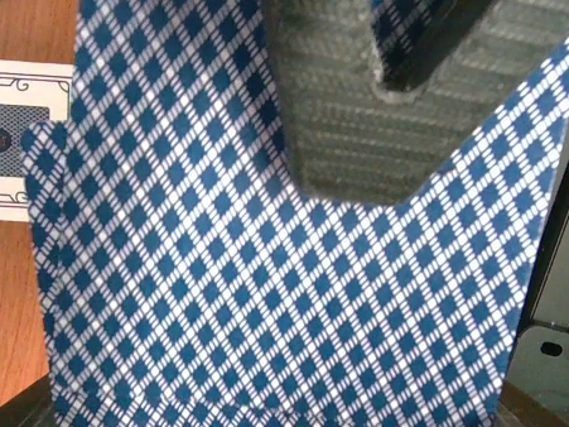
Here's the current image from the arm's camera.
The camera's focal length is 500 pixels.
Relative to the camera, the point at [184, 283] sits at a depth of 0.065 m.
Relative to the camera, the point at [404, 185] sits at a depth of 0.062 m.
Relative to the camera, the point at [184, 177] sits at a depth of 0.062 m.
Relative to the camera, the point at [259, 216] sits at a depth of 0.064 m.
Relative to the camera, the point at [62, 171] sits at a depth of 0.061 m.
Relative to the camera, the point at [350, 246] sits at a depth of 0.065 m.
